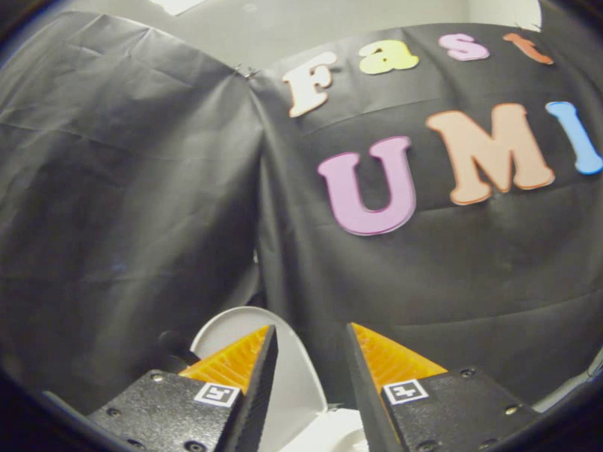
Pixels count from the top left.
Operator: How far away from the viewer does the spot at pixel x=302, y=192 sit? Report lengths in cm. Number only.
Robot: 80.0
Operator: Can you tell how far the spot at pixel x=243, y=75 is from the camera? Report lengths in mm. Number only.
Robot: 1030
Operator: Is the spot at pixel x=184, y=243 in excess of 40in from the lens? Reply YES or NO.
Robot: NO
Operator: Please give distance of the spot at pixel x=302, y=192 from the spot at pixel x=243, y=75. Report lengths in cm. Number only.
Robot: 89.3
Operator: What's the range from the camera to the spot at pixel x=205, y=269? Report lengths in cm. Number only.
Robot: 58.4
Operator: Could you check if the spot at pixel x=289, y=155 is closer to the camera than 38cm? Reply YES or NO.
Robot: NO
